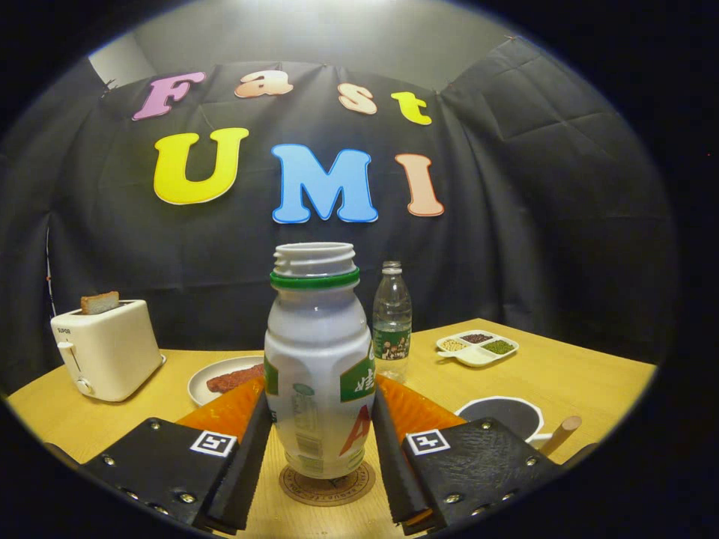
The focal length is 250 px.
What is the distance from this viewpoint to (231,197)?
1.917 feet

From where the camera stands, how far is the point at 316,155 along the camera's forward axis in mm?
685

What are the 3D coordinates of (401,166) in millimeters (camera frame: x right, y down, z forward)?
(161, -426, 811)

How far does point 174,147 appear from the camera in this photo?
49.8 cm

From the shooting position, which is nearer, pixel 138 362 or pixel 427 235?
pixel 138 362

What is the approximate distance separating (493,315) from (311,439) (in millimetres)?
1018

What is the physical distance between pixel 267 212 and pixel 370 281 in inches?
15.14

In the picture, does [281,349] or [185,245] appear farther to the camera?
[185,245]

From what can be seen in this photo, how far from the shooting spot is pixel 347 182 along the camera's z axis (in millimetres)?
726

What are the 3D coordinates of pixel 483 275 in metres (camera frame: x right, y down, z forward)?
(0.502, 0.024, 0.901)

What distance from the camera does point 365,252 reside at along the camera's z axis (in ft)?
2.445

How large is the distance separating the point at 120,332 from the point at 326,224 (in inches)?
23.62

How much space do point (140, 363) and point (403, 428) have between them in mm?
403

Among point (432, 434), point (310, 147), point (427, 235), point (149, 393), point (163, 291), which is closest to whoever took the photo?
point (432, 434)

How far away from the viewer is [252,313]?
23.82 inches

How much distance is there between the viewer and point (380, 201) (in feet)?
2.533

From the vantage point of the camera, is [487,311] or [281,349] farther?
[487,311]

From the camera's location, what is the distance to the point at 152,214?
0.484 m

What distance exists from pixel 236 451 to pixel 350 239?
0.696 m

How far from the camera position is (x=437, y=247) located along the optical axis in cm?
85.7

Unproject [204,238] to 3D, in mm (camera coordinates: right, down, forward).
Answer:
(-406, -100, 555)

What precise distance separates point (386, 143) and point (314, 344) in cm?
91.0

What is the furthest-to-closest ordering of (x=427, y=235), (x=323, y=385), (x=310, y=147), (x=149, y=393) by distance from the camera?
(x=427, y=235)
(x=310, y=147)
(x=149, y=393)
(x=323, y=385)
